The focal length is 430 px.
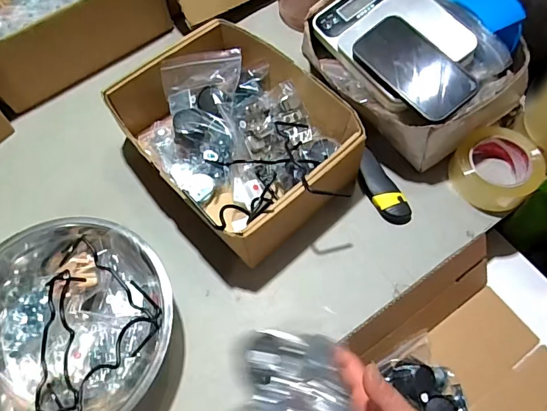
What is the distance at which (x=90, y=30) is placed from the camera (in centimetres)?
68.3

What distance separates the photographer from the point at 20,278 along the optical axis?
21.74 inches

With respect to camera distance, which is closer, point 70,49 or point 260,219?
point 260,219

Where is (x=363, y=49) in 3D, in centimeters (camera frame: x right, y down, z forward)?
(12.5, -21.8, 59.5)

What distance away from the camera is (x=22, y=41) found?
616mm

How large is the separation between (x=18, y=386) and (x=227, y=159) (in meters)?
0.381

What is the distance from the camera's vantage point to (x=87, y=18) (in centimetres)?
66.6

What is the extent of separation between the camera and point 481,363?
58.5cm

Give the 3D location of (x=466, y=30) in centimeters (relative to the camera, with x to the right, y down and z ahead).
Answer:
(26.4, -23.9, 58.5)

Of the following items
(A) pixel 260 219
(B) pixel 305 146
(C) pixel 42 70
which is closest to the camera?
(A) pixel 260 219

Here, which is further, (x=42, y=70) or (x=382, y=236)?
(x=42, y=70)

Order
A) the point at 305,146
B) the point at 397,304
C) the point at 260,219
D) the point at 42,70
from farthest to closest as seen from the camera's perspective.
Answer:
the point at 42,70, the point at 305,146, the point at 397,304, the point at 260,219

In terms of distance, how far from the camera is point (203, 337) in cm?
52.4

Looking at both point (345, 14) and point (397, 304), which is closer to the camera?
point (397, 304)

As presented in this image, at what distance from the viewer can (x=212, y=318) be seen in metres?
0.535

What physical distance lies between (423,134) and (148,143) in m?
0.393

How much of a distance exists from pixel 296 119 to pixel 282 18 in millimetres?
282

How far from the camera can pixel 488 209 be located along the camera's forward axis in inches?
24.17

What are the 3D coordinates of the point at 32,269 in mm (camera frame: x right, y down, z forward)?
(-320, 85, 565)

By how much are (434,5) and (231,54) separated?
29.6 cm

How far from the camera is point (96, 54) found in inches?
28.27

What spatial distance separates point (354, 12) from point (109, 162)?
43.4 centimetres

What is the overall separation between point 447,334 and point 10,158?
26.80 inches
